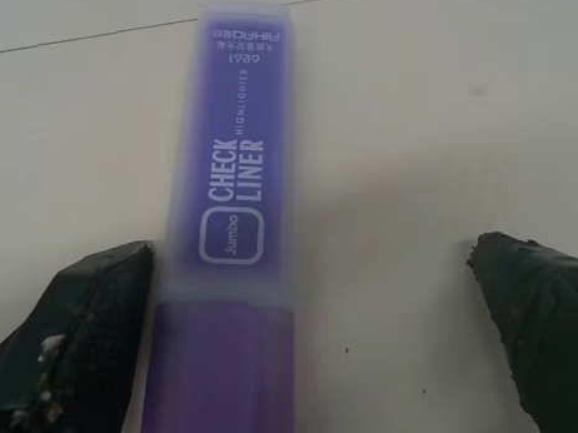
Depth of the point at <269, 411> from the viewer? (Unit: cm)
8.2 centimeters.
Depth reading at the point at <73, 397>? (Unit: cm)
6.3 centimeters.
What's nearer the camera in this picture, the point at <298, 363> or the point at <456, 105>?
The point at <298, 363>.
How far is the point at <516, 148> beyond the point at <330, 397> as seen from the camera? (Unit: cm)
3.0 centimeters.
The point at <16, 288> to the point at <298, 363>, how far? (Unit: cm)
6.3 centimeters.
